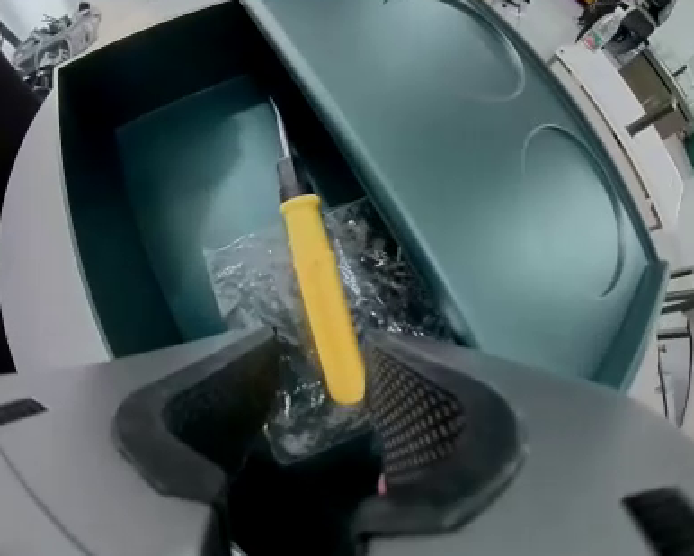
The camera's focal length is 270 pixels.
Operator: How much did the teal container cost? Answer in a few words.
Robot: Can't tell from the photo
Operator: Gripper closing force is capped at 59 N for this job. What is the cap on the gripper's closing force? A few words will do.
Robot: 59 N
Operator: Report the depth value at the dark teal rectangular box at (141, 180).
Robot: 11.4 cm
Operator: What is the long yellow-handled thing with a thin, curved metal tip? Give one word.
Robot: Tool
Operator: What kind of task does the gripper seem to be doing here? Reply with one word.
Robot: Picking
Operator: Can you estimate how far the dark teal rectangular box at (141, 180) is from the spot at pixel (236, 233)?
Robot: 6.2 cm
